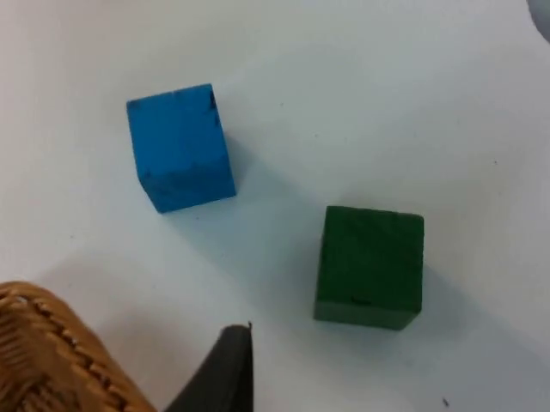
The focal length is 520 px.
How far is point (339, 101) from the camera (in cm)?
33.9
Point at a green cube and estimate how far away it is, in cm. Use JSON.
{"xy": [369, 267], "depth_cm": 24.5}
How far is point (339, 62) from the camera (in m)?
0.351
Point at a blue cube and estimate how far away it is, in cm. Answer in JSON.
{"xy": [181, 148], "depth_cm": 27.2}
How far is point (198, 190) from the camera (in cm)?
29.5
